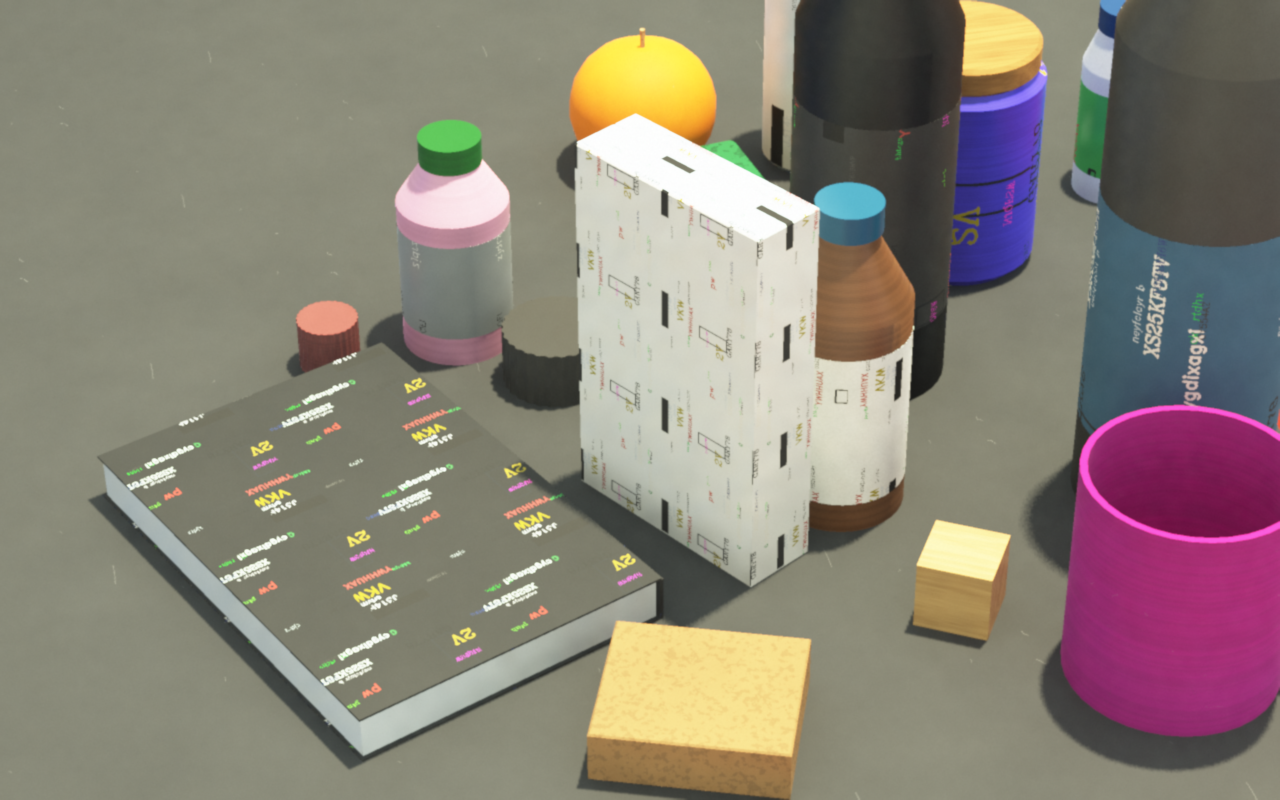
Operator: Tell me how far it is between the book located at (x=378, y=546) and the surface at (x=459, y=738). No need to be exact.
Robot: 0.1 m
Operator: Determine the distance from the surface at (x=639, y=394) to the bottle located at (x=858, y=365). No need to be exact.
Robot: 0.1 m
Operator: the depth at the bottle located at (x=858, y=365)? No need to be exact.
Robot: 1.2 m
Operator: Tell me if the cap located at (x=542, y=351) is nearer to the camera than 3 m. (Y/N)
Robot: Y
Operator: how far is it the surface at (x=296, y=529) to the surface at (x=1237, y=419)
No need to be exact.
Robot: 0.4 m
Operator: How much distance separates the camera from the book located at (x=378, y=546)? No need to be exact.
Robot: 1.3 m
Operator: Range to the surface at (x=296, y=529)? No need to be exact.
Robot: 1.3 m
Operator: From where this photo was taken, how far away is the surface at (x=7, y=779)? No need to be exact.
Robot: 1.2 m
